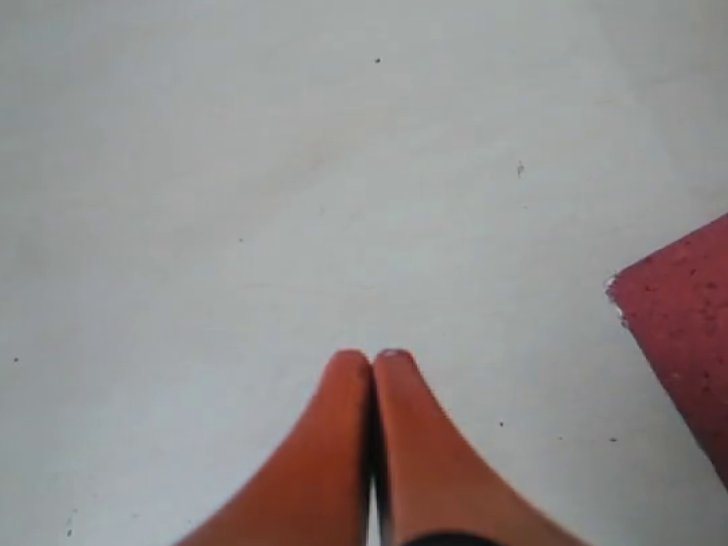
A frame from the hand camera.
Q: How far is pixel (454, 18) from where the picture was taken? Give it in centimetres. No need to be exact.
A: ~35 centimetres
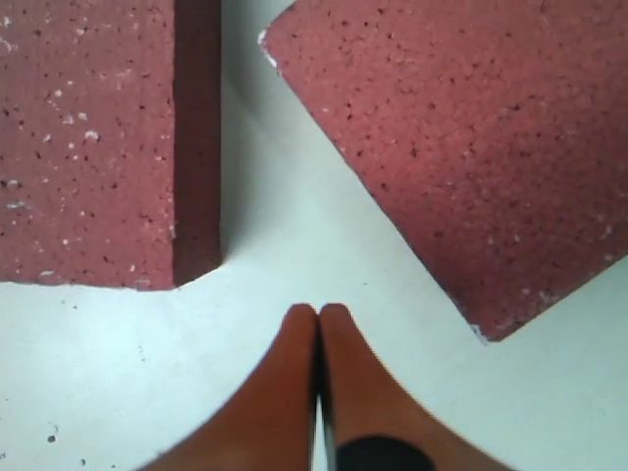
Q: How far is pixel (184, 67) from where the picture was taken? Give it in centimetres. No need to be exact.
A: ~16 centimetres
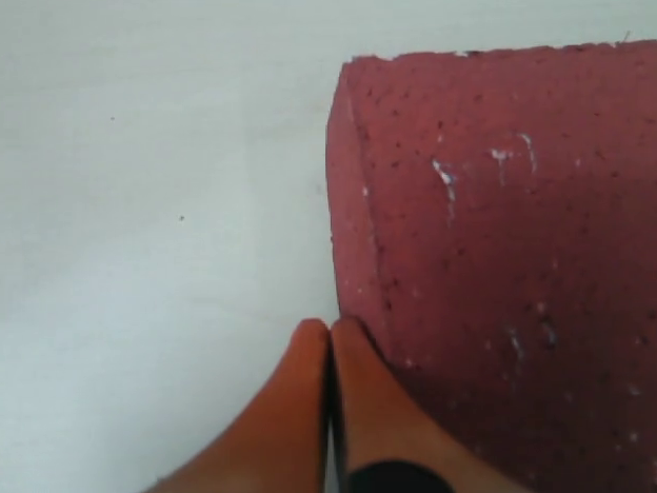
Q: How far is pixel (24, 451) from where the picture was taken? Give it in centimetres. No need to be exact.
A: ~14 centimetres
